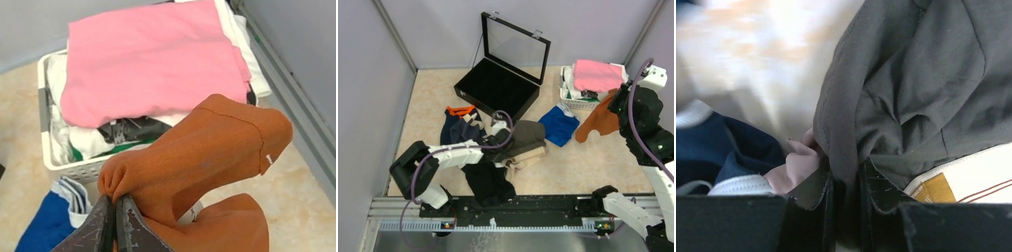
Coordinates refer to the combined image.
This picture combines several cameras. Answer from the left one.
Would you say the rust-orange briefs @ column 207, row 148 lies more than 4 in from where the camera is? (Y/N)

Y

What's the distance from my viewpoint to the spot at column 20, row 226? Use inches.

20.8 in

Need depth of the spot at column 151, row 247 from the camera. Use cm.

8.8 cm

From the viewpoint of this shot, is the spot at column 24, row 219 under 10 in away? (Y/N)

N

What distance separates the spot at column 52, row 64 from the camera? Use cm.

56.5 cm

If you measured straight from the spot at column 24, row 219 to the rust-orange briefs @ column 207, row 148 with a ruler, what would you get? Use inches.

18.3 in

